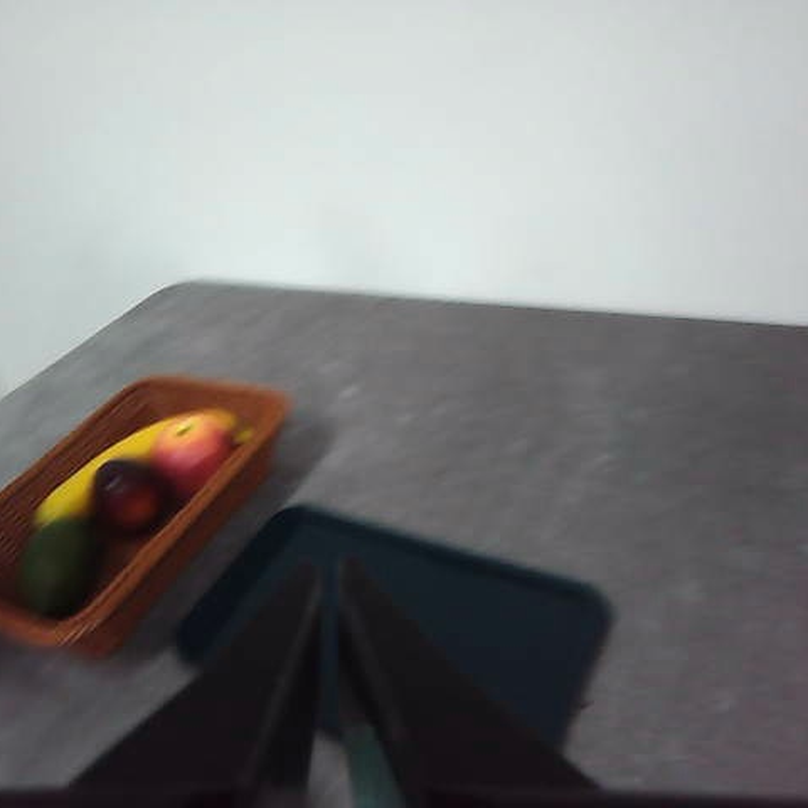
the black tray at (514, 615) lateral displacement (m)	0.123 right
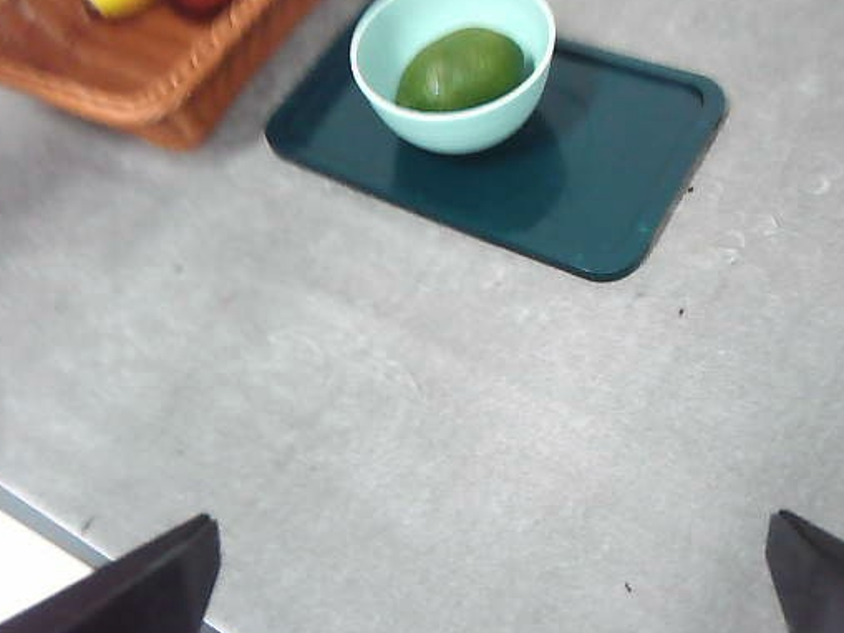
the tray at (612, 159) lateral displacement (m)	0.073 right
